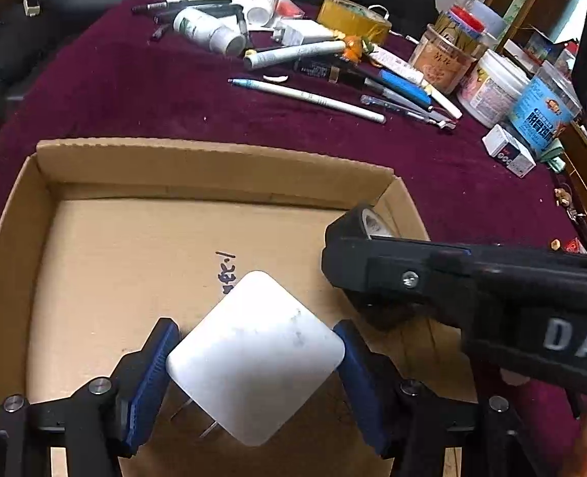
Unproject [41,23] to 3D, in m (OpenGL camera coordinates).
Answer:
(-0.862, 0.791, -0.640)

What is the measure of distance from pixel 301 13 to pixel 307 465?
19.82 inches

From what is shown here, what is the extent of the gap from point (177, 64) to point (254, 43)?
11.2cm

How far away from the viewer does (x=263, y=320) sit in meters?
0.101

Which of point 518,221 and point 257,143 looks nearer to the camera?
point 257,143

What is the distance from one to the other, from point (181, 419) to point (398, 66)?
1.443 ft

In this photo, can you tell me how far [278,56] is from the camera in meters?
0.260

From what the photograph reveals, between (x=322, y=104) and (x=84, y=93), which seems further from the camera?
(x=322, y=104)

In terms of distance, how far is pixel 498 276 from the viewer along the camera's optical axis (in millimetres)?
51

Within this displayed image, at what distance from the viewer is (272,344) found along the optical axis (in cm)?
9.9

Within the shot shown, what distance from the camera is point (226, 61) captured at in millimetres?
255

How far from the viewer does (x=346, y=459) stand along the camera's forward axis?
0.390ft

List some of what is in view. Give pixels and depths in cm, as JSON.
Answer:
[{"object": "white plug adapter", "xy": [255, 360], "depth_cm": 9.5}, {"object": "yellow tape roll", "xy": [355, 18], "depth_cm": 35.3}, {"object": "open cardboard box", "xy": [209, 168], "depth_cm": 14.9}, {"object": "white bottle", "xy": [209, 30], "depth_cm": 24.5}, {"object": "maroon cloth", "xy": [158, 94], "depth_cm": 20.5}]

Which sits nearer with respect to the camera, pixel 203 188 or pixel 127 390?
pixel 127 390

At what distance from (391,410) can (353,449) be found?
0.079 m

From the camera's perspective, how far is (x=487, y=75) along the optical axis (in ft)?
1.151

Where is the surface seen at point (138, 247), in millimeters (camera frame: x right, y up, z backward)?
(-75, -4, -141)

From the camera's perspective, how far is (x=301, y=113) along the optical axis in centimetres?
24.7
